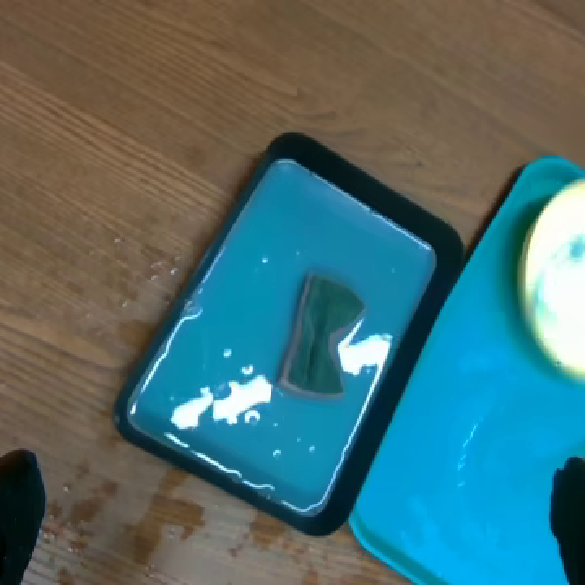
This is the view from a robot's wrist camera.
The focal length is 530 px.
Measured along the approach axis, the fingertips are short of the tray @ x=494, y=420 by 29.6 cm.
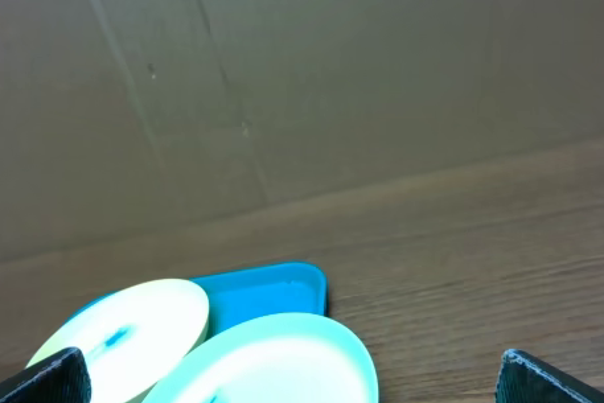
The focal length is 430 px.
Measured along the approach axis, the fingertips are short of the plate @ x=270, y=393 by 16.0 cm.
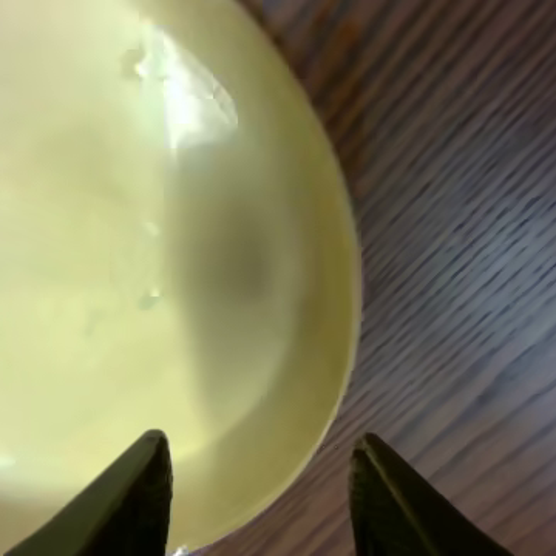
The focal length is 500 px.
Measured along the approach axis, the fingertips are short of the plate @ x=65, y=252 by 4.7 cm.
